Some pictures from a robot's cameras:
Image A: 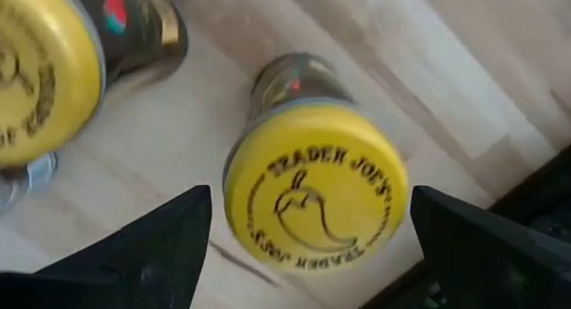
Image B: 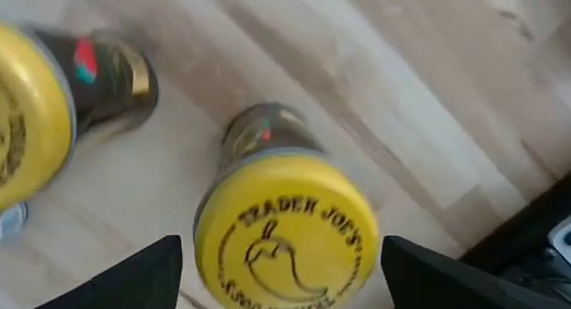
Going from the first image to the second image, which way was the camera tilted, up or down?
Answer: Up
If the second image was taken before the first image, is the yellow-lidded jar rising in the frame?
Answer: Yes
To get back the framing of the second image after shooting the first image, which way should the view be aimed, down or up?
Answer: Up
